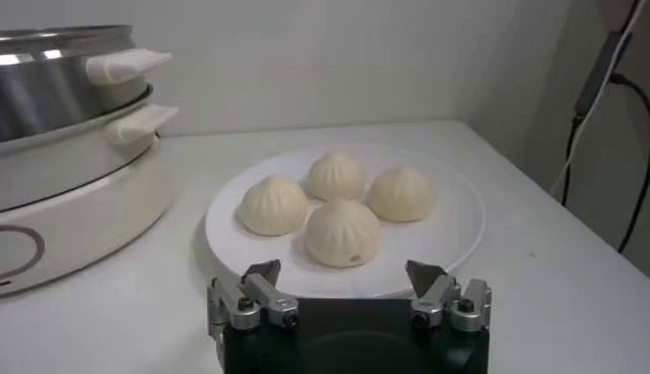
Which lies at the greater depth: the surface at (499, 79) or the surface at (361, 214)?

The surface at (499, 79)

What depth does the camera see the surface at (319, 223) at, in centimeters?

32.6 centimetres

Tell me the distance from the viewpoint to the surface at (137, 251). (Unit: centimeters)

37.7 centimetres

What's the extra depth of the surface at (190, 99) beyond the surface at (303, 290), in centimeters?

36.2 centimetres

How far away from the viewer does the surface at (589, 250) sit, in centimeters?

34.9 centimetres

